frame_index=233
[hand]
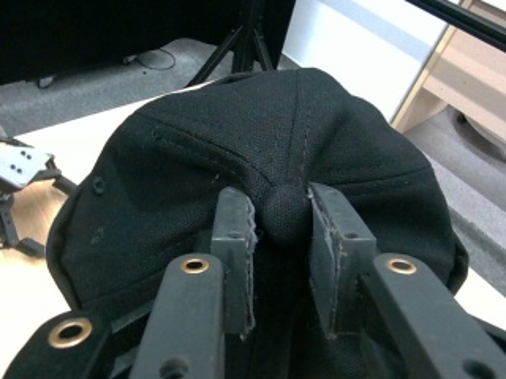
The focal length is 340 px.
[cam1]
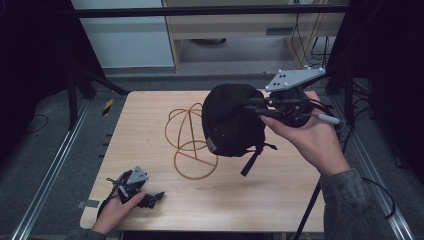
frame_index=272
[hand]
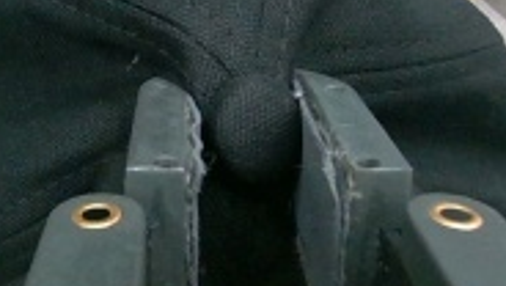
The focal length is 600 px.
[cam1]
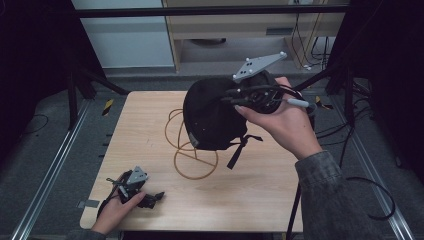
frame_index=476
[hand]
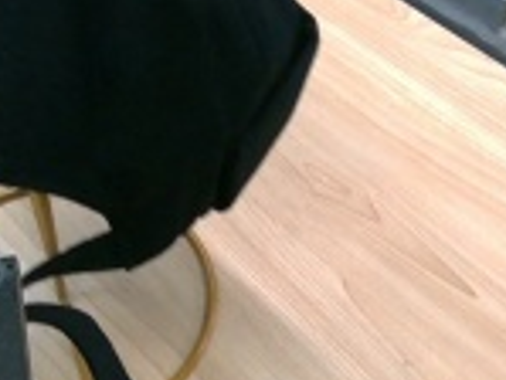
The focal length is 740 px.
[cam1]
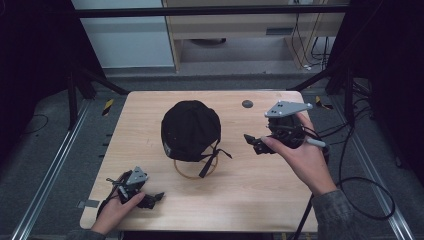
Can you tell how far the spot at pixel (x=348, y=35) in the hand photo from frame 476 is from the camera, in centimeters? Approximately 55.4 cm.
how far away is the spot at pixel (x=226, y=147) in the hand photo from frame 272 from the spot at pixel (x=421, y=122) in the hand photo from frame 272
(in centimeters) I get 4.6 cm.
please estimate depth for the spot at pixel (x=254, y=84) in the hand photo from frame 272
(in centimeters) Close to 9.8 cm.
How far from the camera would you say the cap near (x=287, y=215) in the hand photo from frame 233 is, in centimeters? Its depth is about 9.6 cm.
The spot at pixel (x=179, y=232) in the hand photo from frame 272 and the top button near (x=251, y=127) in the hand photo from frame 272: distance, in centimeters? It's about 2.4 cm.
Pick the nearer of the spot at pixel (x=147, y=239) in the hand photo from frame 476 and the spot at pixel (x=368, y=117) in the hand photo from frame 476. the spot at pixel (x=147, y=239) in the hand photo from frame 476
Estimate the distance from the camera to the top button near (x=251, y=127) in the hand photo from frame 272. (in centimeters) The top button near (x=251, y=127) in the hand photo from frame 272 sits about 9.6 cm away.
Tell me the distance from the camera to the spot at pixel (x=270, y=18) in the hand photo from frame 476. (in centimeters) It's 23.9 cm away.
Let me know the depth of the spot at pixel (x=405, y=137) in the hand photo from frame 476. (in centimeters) 48.7 cm.
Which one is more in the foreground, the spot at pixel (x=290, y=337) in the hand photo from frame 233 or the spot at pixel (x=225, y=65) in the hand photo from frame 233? The spot at pixel (x=290, y=337) in the hand photo from frame 233 is the nearer one.
